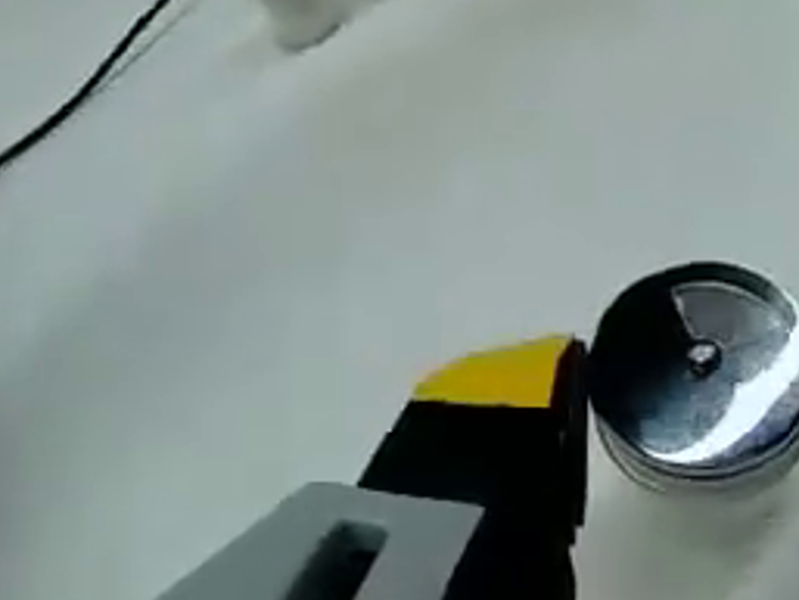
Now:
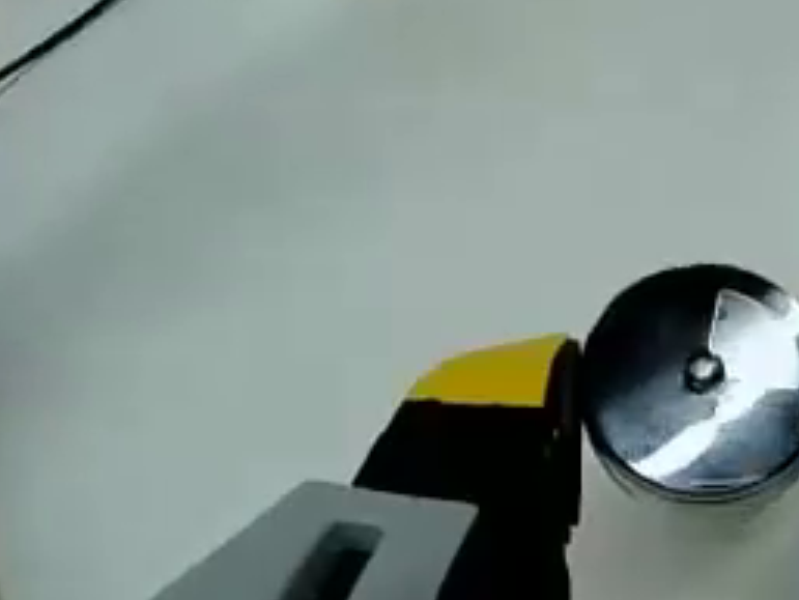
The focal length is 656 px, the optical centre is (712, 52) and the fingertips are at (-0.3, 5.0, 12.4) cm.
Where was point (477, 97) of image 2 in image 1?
[446, 177]
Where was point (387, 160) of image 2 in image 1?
[364, 242]
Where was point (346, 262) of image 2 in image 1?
[334, 338]
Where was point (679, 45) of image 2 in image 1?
[638, 109]
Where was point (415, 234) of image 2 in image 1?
[398, 307]
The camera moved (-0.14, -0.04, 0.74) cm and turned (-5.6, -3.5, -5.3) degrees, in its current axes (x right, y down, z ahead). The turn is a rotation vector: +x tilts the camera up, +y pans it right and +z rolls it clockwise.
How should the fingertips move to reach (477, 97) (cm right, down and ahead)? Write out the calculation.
Match in image 1: (446, 177)
Lens distortion: too large to triangulate
Depth by eye: about 25.3 cm
Right of the camera: about -9.5 cm
Down from the camera: about 1.8 cm
From the fingertips = (right, down, depth) - fingertips = (-9.5, 1.8, 25.3) - (-0.3, 5.0, 12.4) = (-9.2, -3.2, 12.9) cm
Would the fingertips close on that exact spot? no
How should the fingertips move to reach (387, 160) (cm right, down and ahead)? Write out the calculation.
Match in image 1: (364, 242)
Lens distortion: too large to triangulate
Depth by eye: about 23.0 cm
Right of the camera: about -12.6 cm
Down from the camera: about 4.2 cm
From the fingertips = (right, down, depth) - fingertips = (-12.6, 4.2, 23.0) - (-0.3, 5.0, 12.4) = (-12.3, -0.8, 10.6) cm
Would the fingertips close on that exact spot? no
